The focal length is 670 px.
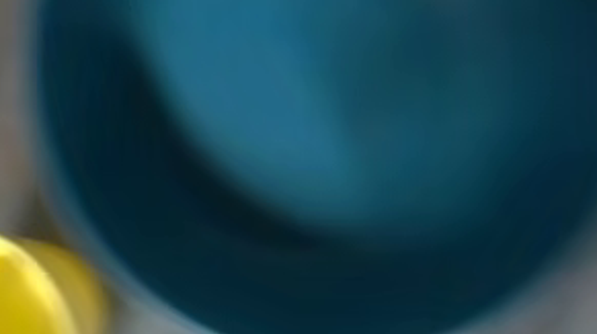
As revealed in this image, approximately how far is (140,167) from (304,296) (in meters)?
0.072

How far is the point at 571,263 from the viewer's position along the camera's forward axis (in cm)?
19.3

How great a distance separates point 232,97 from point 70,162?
8.0 centimetres

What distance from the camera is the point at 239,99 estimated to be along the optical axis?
0.255 metres

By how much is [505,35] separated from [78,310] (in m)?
0.167

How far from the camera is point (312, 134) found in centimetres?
25.8

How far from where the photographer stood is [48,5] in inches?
7.35

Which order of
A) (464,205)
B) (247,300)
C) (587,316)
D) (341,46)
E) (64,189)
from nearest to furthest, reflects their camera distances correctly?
1. (64,189)
2. (247,300)
3. (464,205)
4. (341,46)
5. (587,316)

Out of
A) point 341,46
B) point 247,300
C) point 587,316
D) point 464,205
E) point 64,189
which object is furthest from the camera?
point 587,316

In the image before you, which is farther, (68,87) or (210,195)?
(210,195)

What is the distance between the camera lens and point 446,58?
0.835 feet

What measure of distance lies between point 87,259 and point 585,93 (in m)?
0.189

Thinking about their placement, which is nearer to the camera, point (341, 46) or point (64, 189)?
point (64, 189)

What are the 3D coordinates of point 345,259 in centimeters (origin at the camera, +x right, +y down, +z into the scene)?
(1.6, 3.3, 23.9)

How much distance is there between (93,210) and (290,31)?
10.5 centimetres

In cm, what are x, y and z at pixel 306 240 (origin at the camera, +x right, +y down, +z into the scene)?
(0.2, 2.7, 24.9)

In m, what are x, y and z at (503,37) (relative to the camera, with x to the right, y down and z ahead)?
(0.064, -0.041, 0.238)

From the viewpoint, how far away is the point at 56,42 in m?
0.193

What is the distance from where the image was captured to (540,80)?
0.740ft

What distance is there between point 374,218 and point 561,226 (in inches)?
2.71

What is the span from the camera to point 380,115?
0.258m

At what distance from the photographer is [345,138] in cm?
25.9

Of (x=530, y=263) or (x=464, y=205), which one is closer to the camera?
(x=530, y=263)
